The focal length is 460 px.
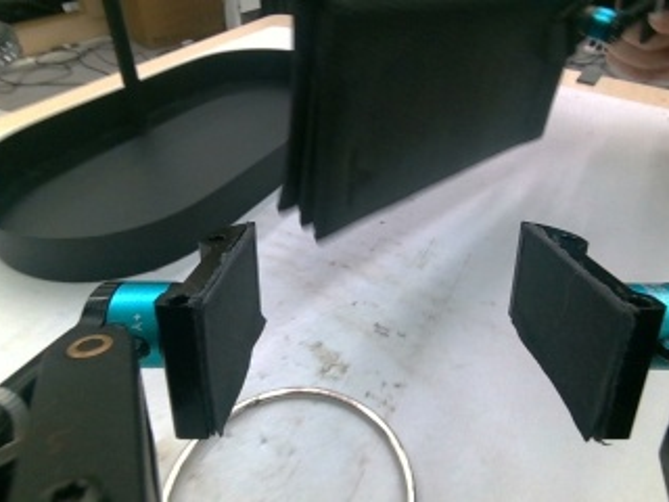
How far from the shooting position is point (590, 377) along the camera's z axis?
79mm

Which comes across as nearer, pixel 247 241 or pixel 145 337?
pixel 145 337

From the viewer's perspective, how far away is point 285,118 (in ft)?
1.268

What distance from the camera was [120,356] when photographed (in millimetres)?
68

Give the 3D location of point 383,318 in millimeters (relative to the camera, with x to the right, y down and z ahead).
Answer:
(24, 33, 223)

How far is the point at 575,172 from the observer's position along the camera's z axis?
12.97 inches

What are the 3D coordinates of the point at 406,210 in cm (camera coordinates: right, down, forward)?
(4.6, -2.6, 29.0)

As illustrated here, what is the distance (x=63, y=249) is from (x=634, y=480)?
0.265 meters

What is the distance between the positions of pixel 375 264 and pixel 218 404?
0.581 ft

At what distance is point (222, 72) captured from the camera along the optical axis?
0.422 meters

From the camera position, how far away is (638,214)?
0.292 meters

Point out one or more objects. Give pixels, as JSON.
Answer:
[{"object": "wallet", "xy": [427, 107]}, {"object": "metal key ring", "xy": [295, 392]}]

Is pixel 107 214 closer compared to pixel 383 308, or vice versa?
pixel 383 308

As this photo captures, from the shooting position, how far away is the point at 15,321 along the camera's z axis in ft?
0.721

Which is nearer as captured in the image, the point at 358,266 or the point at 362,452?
the point at 362,452

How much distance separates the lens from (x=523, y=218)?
28.6cm

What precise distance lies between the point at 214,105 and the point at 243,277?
344mm

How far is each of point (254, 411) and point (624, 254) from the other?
0.227m
